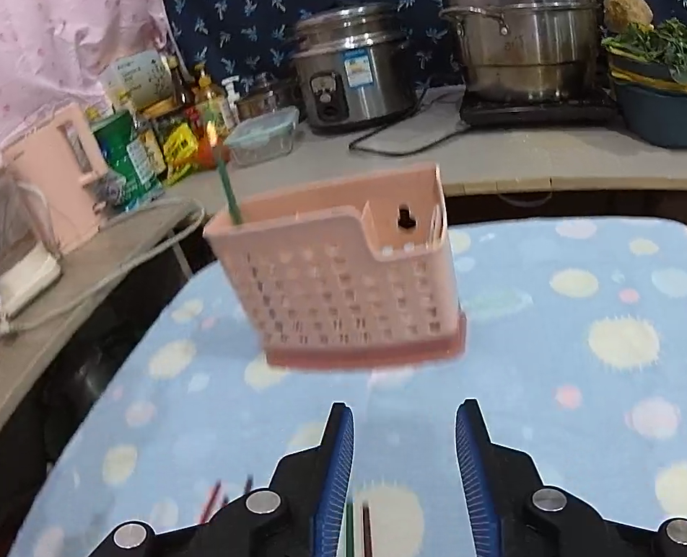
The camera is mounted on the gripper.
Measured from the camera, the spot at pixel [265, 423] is 358 mm away.
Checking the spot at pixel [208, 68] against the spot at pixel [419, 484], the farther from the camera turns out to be the spot at pixel [208, 68].
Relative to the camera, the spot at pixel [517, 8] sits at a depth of 574 mm.
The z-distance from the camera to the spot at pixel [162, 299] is 807 mm.
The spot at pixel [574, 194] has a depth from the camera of 543 mm.
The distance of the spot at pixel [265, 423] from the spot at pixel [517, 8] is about 676 mm.
